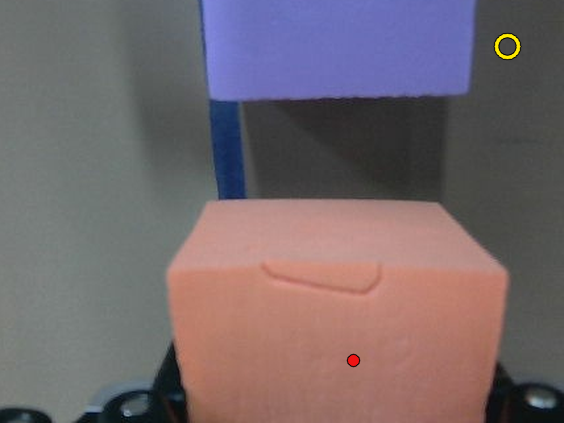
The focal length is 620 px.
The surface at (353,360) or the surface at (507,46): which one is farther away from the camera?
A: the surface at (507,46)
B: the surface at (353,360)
A

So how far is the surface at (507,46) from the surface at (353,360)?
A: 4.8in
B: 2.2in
A

